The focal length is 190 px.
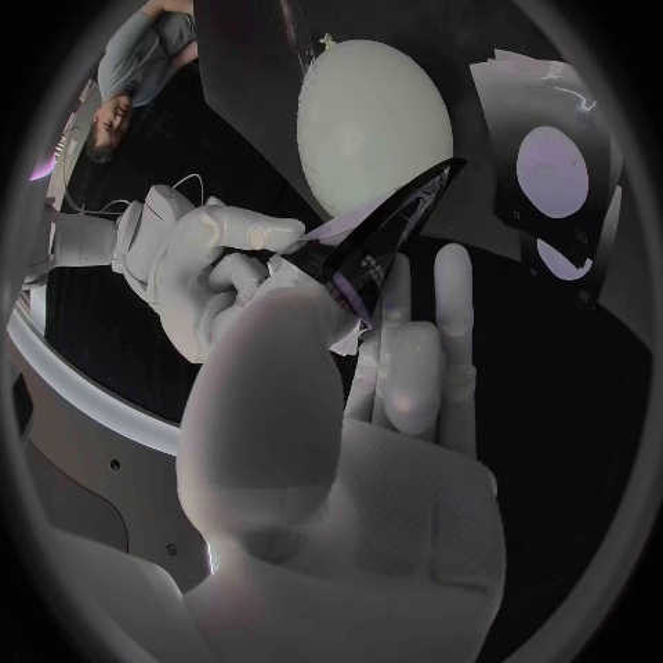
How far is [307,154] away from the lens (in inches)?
5.47

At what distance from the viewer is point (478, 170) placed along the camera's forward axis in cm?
15.8

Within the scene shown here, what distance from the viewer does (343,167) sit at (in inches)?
4.90

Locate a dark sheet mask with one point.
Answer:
[387, 228]

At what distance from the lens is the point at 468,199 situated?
203 mm

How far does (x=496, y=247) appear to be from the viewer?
0.223 m

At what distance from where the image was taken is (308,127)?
0.122m

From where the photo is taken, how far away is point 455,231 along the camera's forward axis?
27.2cm
